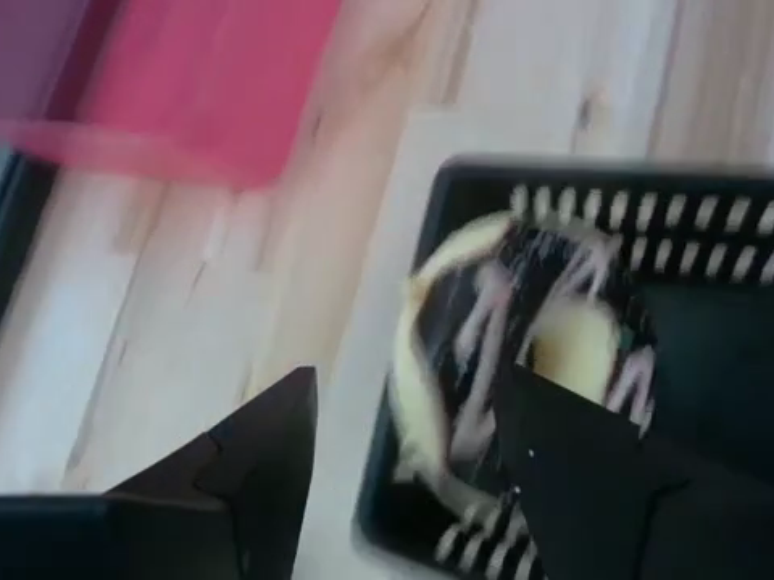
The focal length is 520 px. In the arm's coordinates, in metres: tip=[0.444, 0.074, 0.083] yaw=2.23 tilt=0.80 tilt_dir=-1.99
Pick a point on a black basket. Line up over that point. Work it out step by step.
Black basket: at (750, 263)
Where the gripper would land: (436, 396)
Offset right in the image ≈ 0.078 m
Offset up in the image ≈ 0.039 m
Image right, in the arm's axes = (cos(yaw), sin(yaw)) = (cos(2.23), sin(2.23)) = (-0.612, 0.790)
Image up, in the arm's axes = (-sin(yaw), cos(yaw)) = (-0.790, -0.612)
Move = offset right × image right + offset up × image up = 0.078 × (-0.612, 0.790) + 0.039 × (-0.790, -0.612) = (-0.079, 0.038) m
New position = tip + move = (0.444, 0.074) + (-0.079, 0.038) = (0.365, 0.112) m
Distance to move = √((-0.079)² + 0.038²) = 0.088 m
Lined up before the move (within 0.02 m)? 0.088 ≥ 0.02, so no
